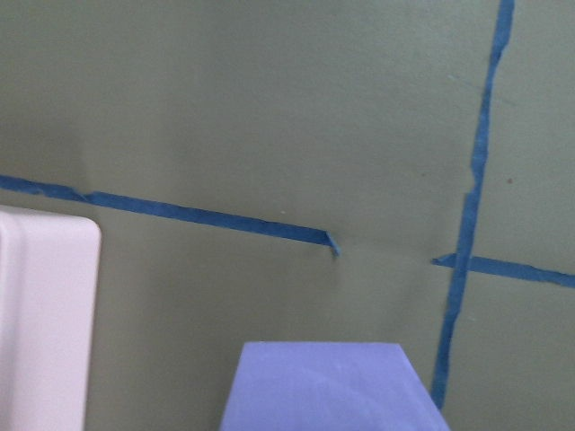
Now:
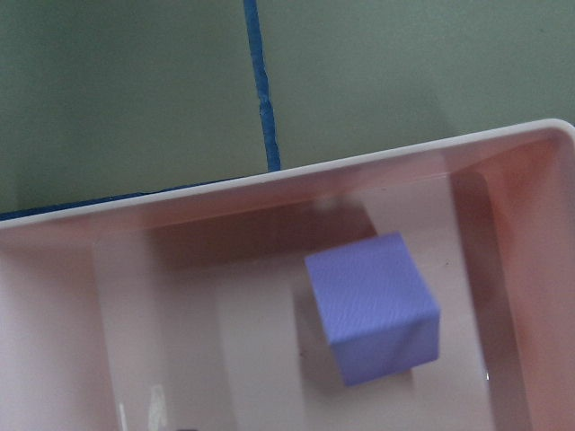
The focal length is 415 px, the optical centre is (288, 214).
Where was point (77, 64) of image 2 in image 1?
out of view
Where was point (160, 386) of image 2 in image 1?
out of view
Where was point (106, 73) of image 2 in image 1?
out of view
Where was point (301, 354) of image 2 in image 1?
out of view
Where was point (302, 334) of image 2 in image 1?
out of view
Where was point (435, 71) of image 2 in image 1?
[125, 122]
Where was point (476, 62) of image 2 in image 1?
[164, 125]
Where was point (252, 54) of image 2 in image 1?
out of view
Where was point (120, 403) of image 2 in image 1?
out of view
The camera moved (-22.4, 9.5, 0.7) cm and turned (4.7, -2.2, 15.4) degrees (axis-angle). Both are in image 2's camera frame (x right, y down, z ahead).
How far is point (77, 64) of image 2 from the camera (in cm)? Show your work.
Same point in image 1: out of view, so can't triangulate
Depth by eye ~ 34.0 cm
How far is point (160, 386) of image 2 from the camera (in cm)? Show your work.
Same point in image 1: out of view, so can't triangulate
Depth by eye ~ 32.3 cm
